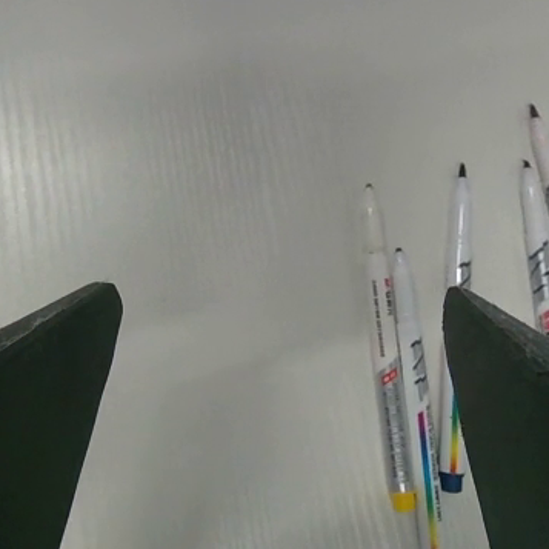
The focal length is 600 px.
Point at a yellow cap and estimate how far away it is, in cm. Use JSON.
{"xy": [402, 500], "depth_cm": 23.3}
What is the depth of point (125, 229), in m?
0.233
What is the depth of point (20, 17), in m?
0.238
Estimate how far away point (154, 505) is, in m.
0.221
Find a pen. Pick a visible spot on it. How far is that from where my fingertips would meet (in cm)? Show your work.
Where the fingertips would meet: at (307, 303), depth ≈ 14.9 cm
Pen: at (385, 352), depth ≈ 24.2 cm
Forward = object depth - fingertip depth = 24.2 - 14.9 = 9.3 cm
Right of the fingertips ≈ 3.2 cm
Down from the fingertips ≈ 3.2 cm
Straight-line distance = sqrt(forward^2 + right^2 + down^2) = sqrt(9.3^2 + 3.2^2 + 3.2^2) = 10.3 cm
